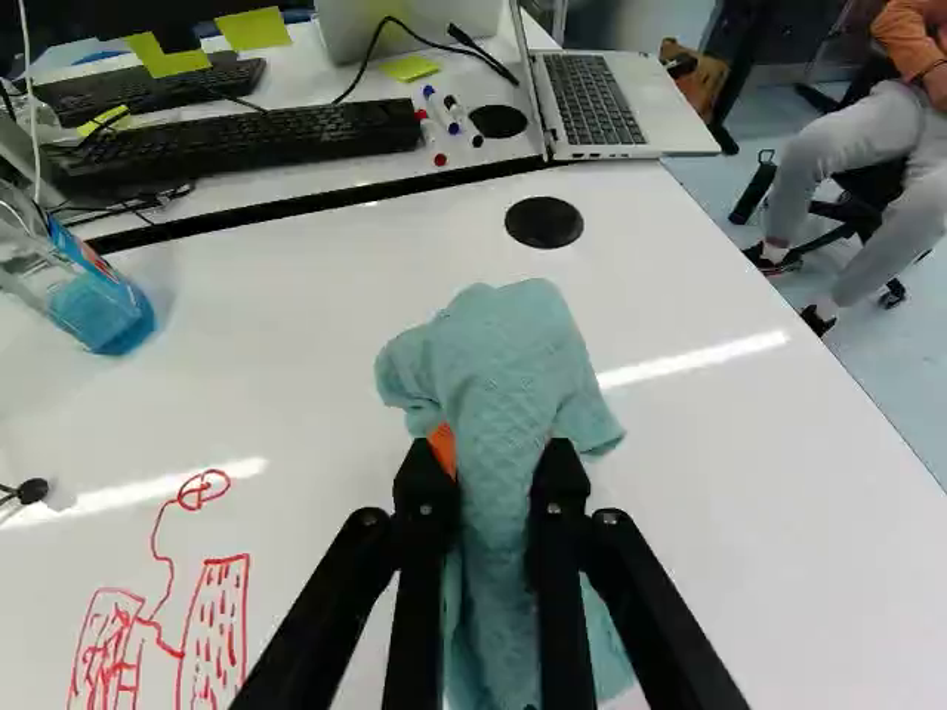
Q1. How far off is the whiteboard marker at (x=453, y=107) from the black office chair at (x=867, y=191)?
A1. It comes to 1526 mm.

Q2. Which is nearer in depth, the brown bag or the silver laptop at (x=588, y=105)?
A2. the silver laptop

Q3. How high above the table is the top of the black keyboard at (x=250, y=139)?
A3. Its top is 43 mm up.

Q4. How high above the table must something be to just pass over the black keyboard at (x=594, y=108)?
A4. It reaches 20 mm.

